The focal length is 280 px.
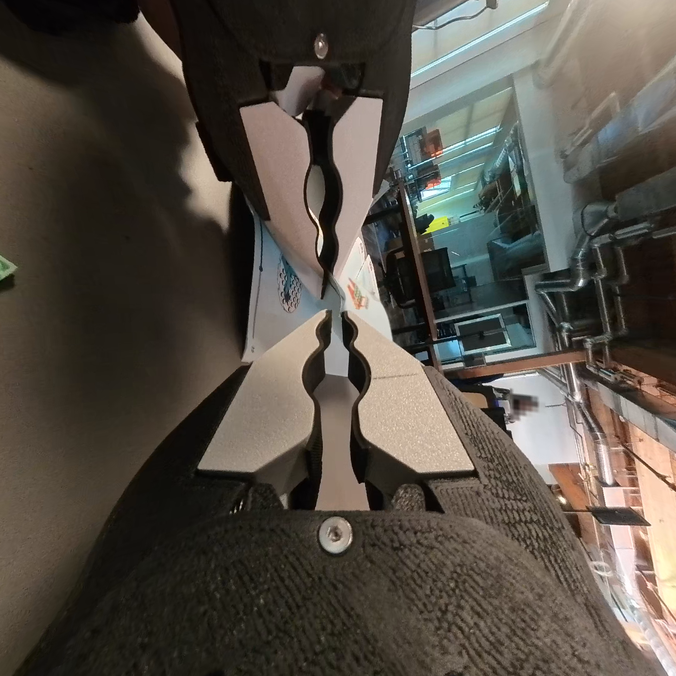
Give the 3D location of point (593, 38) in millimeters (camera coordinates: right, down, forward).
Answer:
(2945, -3444, 3266)

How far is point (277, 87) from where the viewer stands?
0.339ft

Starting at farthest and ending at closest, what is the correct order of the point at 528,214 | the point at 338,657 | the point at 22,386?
the point at 528,214 → the point at 22,386 → the point at 338,657

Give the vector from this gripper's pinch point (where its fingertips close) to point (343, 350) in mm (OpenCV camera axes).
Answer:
(5, 25, 101)

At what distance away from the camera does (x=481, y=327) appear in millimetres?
1937

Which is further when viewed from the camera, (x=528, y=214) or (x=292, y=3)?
(x=528, y=214)

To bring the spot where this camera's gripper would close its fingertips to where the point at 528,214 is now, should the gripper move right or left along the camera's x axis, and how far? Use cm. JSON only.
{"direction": "right", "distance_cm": 326.6}

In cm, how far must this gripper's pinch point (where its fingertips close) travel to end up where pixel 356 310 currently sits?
21.7

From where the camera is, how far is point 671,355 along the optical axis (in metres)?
3.173

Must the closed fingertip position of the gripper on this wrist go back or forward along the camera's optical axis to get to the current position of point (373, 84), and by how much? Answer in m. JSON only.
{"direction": "back", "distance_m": 0.036}

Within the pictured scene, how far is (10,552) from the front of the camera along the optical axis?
0.068m

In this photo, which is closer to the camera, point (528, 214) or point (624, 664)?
point (624, 664)

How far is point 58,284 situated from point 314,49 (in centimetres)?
11.6

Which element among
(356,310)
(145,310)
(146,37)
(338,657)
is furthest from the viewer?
(356,310)

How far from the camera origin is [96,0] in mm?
114

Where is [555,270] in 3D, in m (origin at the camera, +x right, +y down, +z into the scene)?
(3.225, -1.005, 4.207)

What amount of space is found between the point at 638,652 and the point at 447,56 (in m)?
5.728

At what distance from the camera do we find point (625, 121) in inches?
104.85

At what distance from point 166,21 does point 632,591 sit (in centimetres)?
804.9

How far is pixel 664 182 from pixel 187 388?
159.31 inches

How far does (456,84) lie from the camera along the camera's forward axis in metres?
4.132

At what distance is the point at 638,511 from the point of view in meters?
4.696

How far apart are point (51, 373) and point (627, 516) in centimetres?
357.6

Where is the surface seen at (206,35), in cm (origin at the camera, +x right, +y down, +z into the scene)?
(-4.1, -9.5, 8.9)

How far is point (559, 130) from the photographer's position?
3.934m

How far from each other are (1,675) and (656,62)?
187.26 inches

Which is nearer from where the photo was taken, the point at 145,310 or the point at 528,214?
the point at 145,310
